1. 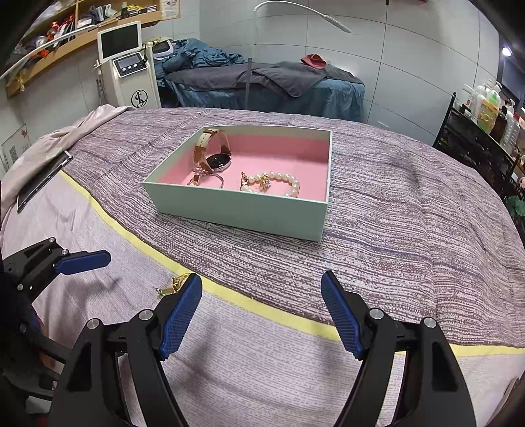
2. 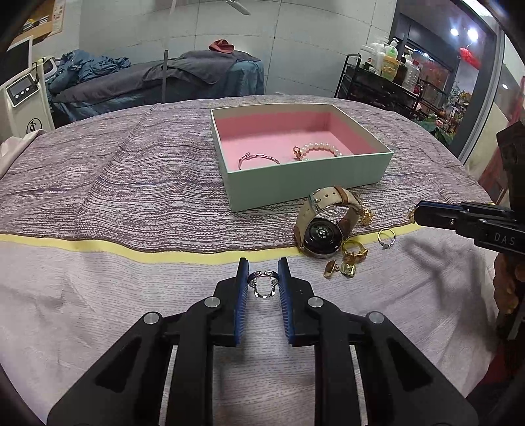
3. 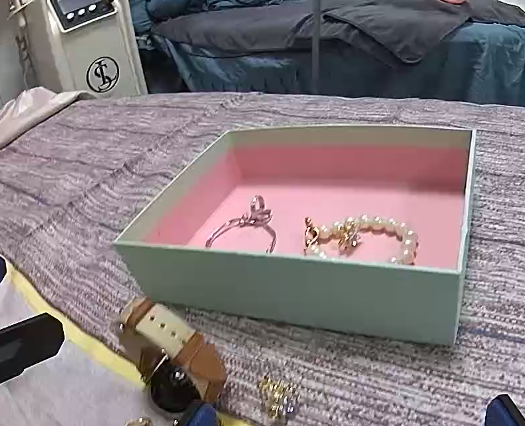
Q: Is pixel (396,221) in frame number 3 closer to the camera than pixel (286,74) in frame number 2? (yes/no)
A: Yes
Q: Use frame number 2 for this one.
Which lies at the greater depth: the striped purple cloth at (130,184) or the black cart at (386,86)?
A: black cart
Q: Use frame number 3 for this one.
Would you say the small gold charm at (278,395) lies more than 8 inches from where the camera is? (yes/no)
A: No
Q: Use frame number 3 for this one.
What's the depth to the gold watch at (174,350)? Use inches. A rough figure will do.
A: 6
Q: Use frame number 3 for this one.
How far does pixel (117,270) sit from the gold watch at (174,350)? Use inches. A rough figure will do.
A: 6
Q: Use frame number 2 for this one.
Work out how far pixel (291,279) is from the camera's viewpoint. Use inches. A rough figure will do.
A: 4
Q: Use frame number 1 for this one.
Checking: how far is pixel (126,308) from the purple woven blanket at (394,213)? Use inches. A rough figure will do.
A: 12
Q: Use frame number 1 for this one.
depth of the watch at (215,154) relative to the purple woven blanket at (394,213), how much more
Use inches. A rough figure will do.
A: 4
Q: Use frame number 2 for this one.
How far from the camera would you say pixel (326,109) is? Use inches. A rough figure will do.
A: 12
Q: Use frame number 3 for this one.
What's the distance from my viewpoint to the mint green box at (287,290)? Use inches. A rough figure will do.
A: 8
